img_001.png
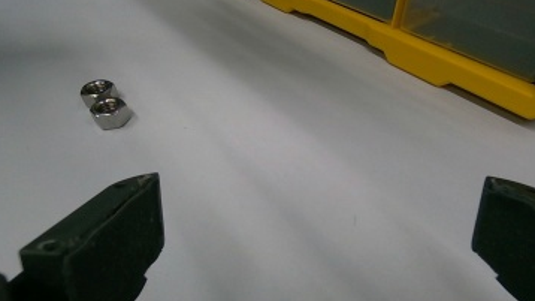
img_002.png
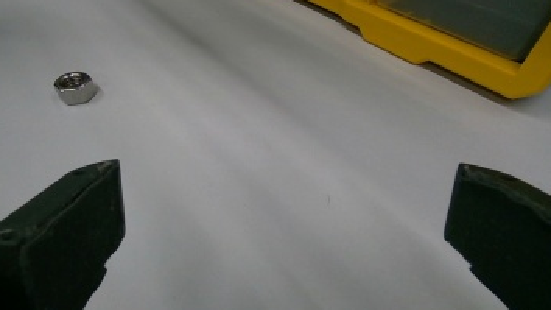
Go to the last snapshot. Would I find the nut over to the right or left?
left
